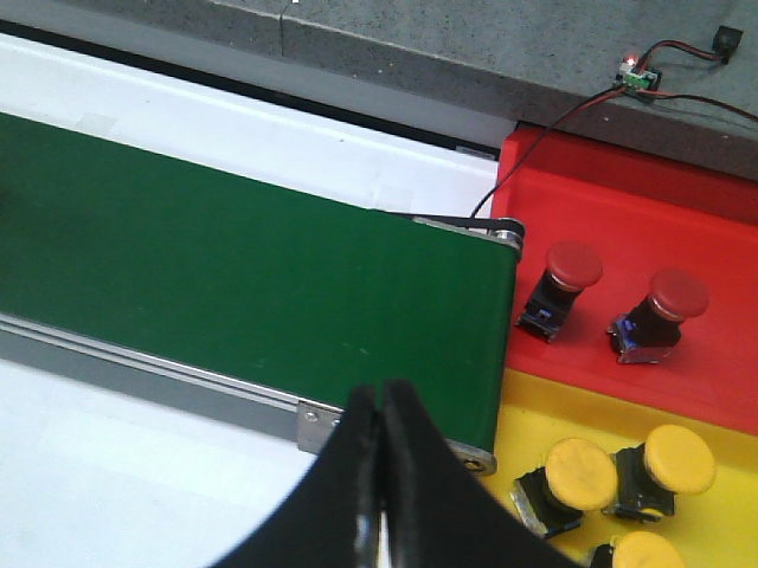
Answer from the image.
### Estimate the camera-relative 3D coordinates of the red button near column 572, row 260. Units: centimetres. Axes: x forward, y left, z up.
(38.9, -13.1, 0.6)

